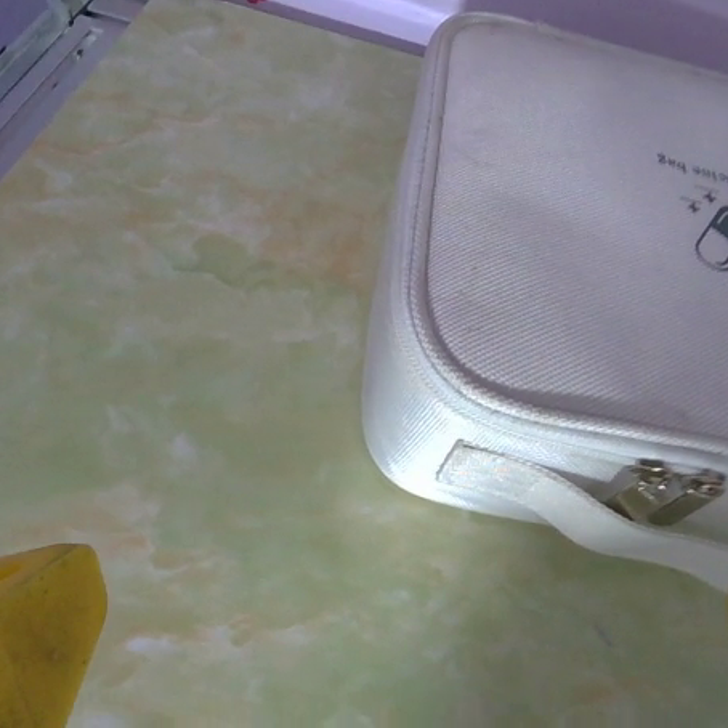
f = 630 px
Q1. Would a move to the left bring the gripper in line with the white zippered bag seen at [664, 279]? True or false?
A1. false

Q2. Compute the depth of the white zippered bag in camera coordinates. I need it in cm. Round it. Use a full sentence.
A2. The camera sees the white zippered bag at a depth of 23 centimeters.

